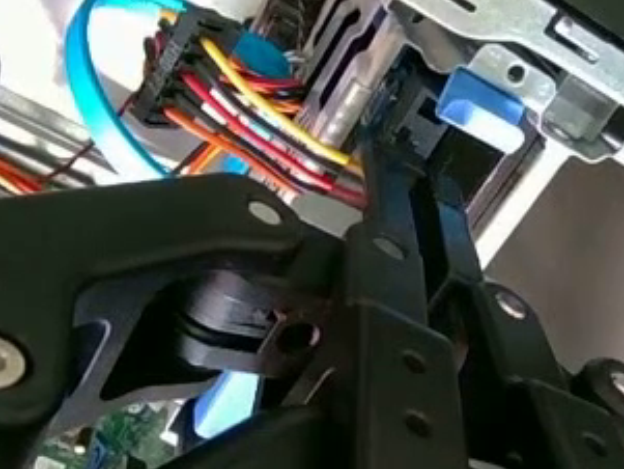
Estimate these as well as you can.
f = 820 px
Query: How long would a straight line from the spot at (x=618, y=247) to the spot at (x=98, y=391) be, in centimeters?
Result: About 16.1 cm apart.
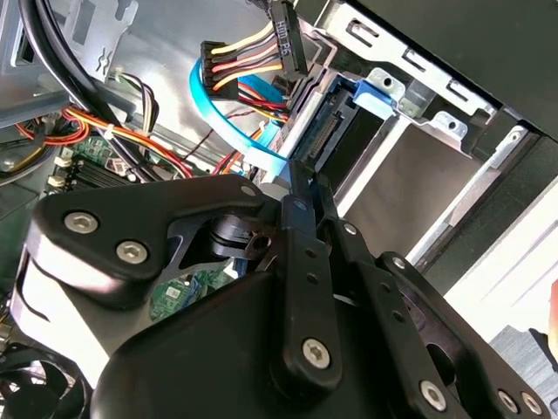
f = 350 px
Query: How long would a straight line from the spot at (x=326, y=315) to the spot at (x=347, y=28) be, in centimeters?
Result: About 10.4 cm apart.
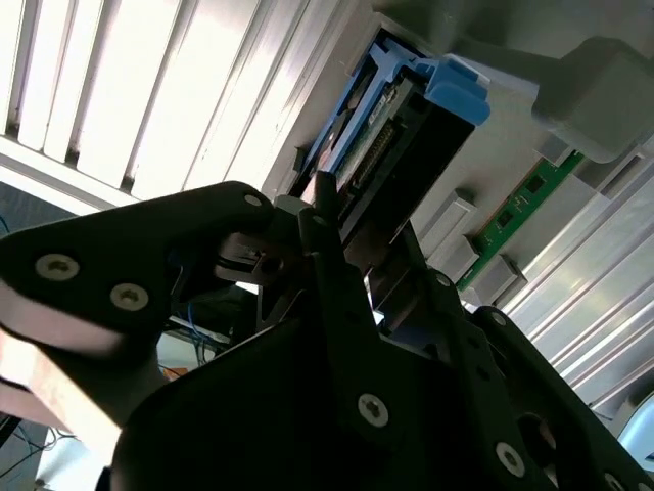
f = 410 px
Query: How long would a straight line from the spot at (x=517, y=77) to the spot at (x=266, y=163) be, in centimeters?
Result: About 17.4 cm apart.
